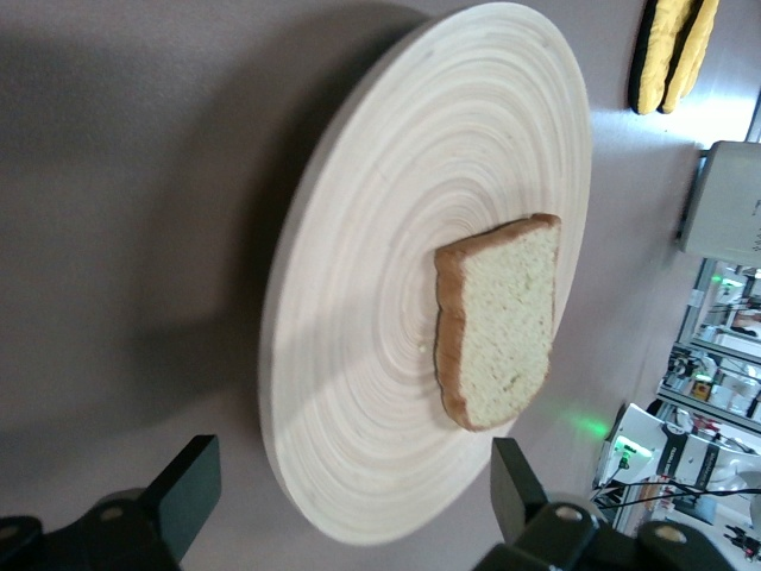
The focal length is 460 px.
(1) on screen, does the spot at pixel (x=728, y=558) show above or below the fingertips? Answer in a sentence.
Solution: In the picture, the spot at pixel (x=728, y=558) is below the fingertips.
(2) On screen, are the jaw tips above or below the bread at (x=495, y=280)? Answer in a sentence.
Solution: In the picture, the jaw tips are below the bread at (x=495, y=280).
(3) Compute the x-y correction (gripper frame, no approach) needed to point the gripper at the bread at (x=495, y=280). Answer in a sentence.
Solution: Move the gripper 83 mm to the right and 57 mm up.
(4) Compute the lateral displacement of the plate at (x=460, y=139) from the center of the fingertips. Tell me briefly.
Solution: From here, 52 mm to the right.
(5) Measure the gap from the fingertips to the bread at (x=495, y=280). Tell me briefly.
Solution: 174 mm.
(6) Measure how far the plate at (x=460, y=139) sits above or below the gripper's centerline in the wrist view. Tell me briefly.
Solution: Nudge it 136 mm up.
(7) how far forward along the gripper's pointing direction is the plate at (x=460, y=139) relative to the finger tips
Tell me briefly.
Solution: Estimated 100 mm.
